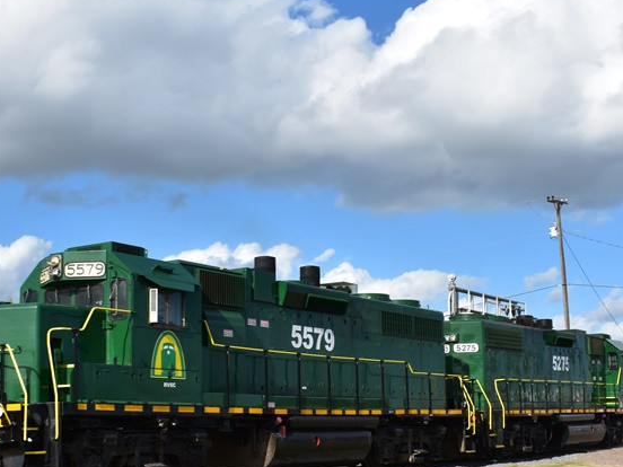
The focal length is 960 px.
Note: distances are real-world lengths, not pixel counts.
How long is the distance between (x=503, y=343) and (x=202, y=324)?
13.5 metres

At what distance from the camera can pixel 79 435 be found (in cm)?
1462

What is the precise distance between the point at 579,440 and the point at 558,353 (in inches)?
117

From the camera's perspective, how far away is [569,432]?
30847mm

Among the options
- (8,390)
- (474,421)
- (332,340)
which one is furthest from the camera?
(474,421)

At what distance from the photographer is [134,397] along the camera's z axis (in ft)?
50.6

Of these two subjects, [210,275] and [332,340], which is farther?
[332,340]

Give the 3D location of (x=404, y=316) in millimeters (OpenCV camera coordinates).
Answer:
(2347, 2104, 24284)

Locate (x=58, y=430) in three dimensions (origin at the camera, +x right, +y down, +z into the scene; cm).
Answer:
(-370, 288, 1380)

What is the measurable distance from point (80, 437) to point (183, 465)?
2.46 meters

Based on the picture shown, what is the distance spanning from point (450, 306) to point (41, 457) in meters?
17.3

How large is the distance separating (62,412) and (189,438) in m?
3.15

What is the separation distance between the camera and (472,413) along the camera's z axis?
25.7m

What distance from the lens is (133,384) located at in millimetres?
15473

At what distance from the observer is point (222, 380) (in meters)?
18.0

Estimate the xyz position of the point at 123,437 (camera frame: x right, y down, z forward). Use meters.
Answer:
(-3.02, 3.28, 15.23)

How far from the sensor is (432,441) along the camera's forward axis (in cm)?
2458

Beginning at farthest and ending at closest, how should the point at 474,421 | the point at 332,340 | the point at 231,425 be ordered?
the point at 474,421
the point at 332,340
the point at 231,425

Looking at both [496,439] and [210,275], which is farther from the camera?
[496,439]

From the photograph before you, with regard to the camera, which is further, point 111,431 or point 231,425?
point 231,425

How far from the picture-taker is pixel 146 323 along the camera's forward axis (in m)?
15.9

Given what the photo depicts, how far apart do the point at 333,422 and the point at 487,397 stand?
767cm

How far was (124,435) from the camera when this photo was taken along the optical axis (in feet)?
50.0
